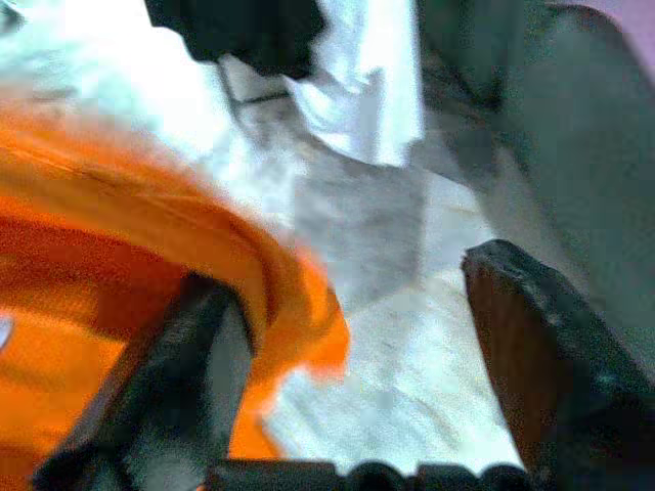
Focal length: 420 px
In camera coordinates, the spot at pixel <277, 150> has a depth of 1.096 m.
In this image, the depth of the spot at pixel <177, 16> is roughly 0.667 m.
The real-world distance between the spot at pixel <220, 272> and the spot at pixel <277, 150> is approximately 1.055 m.
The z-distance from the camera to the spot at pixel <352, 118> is 0.816 m.
